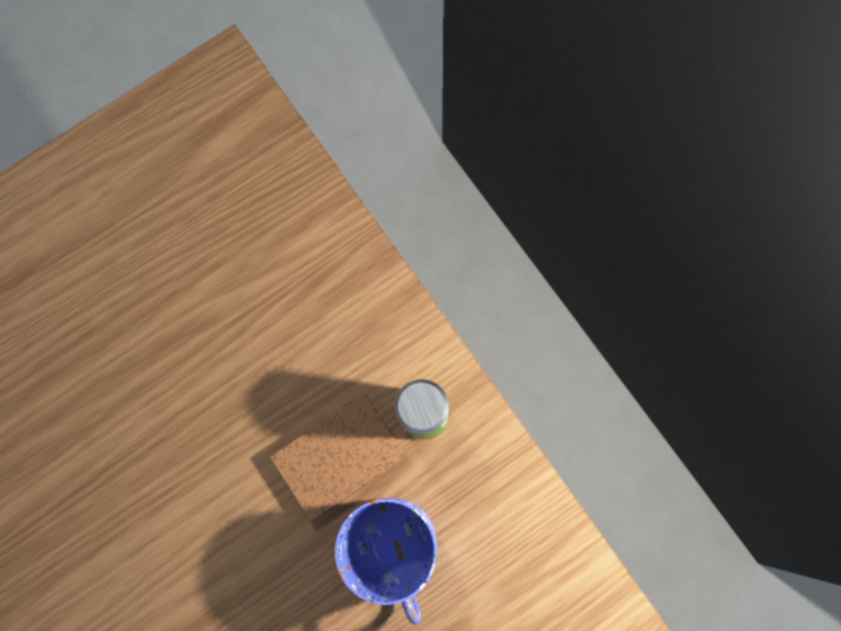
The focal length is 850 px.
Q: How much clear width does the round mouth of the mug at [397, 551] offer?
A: 3.7 in
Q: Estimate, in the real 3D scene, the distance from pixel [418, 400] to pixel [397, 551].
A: 7.9 in
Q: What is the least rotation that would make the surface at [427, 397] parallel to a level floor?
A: 0 deg
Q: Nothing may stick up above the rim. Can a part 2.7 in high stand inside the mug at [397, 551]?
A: yes
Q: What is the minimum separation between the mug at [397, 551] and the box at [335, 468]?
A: 0.8 in
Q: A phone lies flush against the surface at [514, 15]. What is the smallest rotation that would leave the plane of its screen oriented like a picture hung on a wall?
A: 0 deg
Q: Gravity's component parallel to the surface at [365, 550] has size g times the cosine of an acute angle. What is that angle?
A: 90 deg
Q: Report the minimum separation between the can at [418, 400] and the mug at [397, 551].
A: 2.6 in
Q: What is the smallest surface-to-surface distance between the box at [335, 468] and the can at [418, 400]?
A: 0.5 in
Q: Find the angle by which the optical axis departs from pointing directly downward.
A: 11 deg
